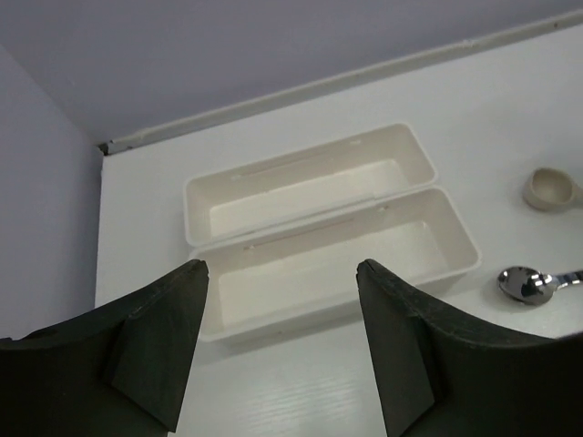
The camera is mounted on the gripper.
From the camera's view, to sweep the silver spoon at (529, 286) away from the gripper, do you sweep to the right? yes
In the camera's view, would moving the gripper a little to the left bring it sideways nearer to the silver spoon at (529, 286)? no
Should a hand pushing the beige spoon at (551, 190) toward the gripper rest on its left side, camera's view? no
